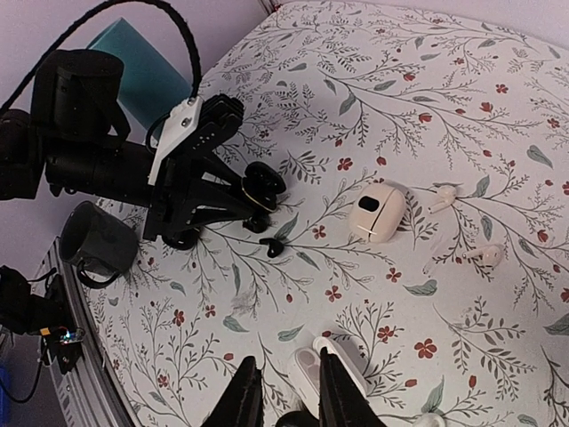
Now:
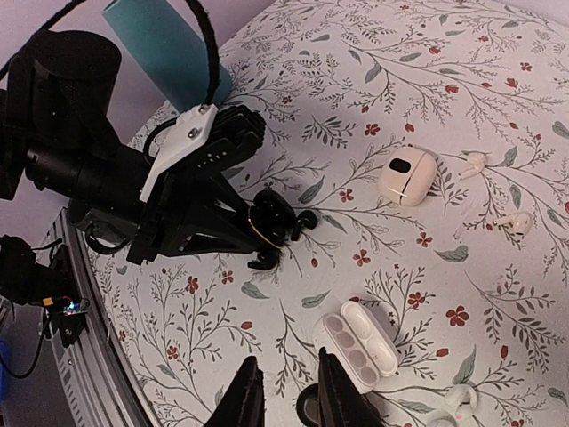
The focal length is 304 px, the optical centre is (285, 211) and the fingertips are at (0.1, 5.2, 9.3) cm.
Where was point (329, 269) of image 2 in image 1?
[303, 305]
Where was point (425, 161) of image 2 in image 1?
[394, 197]
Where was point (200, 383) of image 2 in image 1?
[188, 410]
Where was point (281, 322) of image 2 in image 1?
[260, 354]
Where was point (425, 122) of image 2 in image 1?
[397, 154]
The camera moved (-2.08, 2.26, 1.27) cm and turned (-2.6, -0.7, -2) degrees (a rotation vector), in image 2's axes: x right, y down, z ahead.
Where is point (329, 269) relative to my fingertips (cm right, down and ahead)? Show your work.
Match in image 1: (303, 305)
Lens distortion: small
Without the rotation = (303, 305) rotated by (2.6, 0.7, 2) degrees = (303, 291)
Disparity in x = 303 - 329 = -26 px
Pixels from centre = 303 - 285 = 18 px
Depth = (focal length * move right - pixels from centre * move ahead) / disparity = (304 * (-2.08) - 18 * 1.27) / (-26) = (-632.32 - 22.86) / (-26) = -655.18 / (-26) = 25.2 cm
Right of the camera = (x - centre x) * depth / focal length = (329 - 285) * 25.2 / 304 = 3.6 cm
Down from the camera = (y - centre y) * depth / focal length = (269 - 211) * 25.2 / 304 = 4.8 cm
Offset = (right, down, depth) - fingertips = (3.6, 4.8, 25.2) - (0.1, 5.2, 9.3) = (3.5, -0.4, 15.9) cm
Between the fingers? no
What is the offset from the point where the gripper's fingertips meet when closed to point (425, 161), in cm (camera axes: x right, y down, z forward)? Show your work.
Match in image 1: (394, 197)
Lens distortion: too large to triangulate
Depth: about 23.4 cm
Right of the camera: about 11.7 cm
Down from the camera: about -4.2 cm
Offset = (right, down, depth) - fingertips = (11.7, -4.2, 23.4) - (0.1, 5.2, 9.3) = (11.6, -9.4, 14.1) cm
Between the fingers? no
